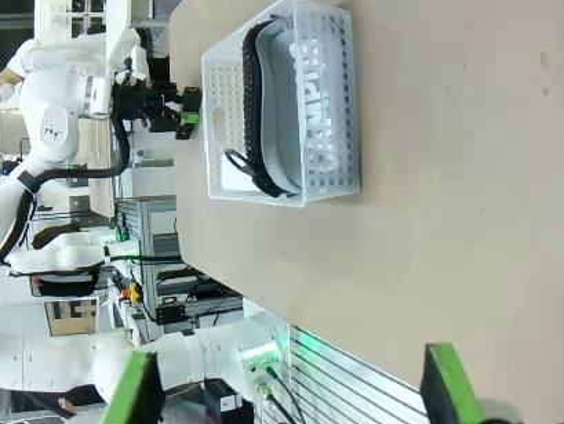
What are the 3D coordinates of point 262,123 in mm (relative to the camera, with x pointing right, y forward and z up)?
(-19, 499, 89)

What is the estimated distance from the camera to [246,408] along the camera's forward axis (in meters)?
2.12

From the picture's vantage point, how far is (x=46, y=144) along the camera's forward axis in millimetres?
846

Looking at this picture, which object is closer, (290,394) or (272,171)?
(272,171)

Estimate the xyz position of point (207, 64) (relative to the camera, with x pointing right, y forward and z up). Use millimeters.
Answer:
(-108, 700, 216)

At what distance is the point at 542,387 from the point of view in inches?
12.62

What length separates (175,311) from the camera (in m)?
2.50

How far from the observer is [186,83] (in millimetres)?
1025

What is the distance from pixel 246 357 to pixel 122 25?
1.46 m

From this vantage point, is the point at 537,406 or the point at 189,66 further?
the point at 189,66

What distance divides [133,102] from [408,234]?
63.9 centimetres

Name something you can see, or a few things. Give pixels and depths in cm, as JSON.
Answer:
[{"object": "basket", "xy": [299, 100], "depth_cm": 46.0}]

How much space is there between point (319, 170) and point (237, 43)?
9.72 inches

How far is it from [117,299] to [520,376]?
2633 mm

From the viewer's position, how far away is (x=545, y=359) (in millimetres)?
320

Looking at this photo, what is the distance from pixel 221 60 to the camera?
70.3cm

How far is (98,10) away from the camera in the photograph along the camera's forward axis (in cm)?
505.5

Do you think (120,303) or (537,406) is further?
(120,303)
